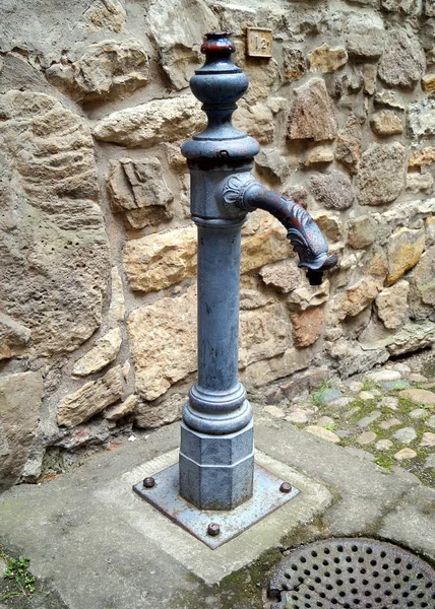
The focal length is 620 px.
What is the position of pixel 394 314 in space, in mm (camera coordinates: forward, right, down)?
(2762, 786, 43)

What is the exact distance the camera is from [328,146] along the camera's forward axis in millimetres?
2270

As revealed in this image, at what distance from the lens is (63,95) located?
1528 millimetres

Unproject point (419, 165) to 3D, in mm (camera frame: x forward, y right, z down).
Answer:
(2656, 860, -591)

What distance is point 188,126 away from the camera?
5.85 feet

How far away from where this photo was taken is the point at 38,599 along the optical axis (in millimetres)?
1246

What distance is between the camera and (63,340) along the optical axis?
164 cm

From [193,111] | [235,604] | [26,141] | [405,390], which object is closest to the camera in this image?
[235,604]

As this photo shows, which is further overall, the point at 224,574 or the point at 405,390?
the point at 405,390

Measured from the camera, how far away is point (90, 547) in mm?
1387

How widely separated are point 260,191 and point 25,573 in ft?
3.06

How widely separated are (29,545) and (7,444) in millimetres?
281

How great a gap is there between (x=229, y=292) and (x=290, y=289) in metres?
0.90

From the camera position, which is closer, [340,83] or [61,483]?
[61,483]

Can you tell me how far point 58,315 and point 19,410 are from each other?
0.26 metres

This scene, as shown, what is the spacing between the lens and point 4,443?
1.57 metres

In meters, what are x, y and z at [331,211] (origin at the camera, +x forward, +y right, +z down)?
(2.34, 0.43, -0.35)

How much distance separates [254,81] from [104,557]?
1434 mm

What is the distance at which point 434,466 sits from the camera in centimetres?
205

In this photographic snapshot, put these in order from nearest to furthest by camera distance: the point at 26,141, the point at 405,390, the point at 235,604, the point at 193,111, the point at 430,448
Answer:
the point at 235,604 < the point at 26,141 < the point at 193,111 < the point at 430,448 < the point at 405,390

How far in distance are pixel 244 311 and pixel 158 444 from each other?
1.88ft

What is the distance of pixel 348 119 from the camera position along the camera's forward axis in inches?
90.9

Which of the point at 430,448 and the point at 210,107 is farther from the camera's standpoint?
the point at 430,448
